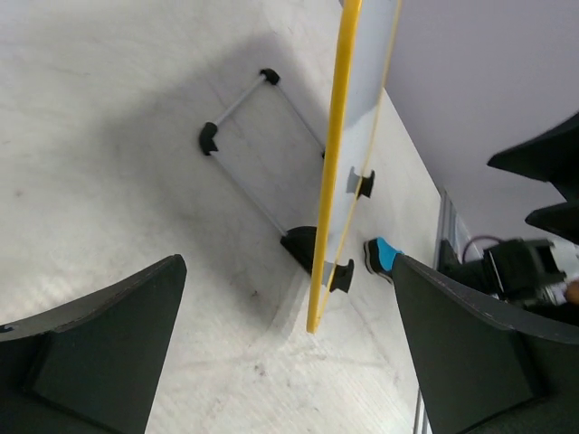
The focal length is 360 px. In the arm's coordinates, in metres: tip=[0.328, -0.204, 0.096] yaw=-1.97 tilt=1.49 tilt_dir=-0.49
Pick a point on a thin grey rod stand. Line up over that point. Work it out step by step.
Thin grey rod stand: at (208, 138)
Going straight down, the gripper lands at: (176, 308)
Error right in the image ≈ -0.004 m
Error up in the image ≈ 0.120 m
Image right, in the arm's axes = (cos(yaw), sin(yaw)) = (cos(-1.97), sin(-1.97)) = (-0.389, -0.921)
Image up, in the arm's axes = (-sin(yaw), cos(yaw)) = (0.921, -0.389)
Move = error right × image right + error up × image up = -0.004 × (-0.389, -0.921) + 0.120 × (0.921, -0.389) = (0.112, -0.043) m
Goal = tip + move = (0.328, -0.204) + (0.112, -0.043) = (0.440, -0.247) m
Length of the move = √(0.112² + (-0.043)²) = 0.120 m
Lined up already (within 0.02 m)? 0.120 ≥ 0.02, so no
